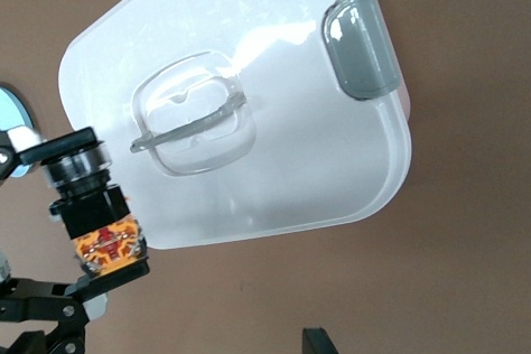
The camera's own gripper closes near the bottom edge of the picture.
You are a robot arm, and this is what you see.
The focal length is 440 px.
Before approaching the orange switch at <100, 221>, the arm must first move 4.0 centimetres left and 3.2 centimetres up.
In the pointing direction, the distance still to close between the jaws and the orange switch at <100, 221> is 5.9 centimetres.
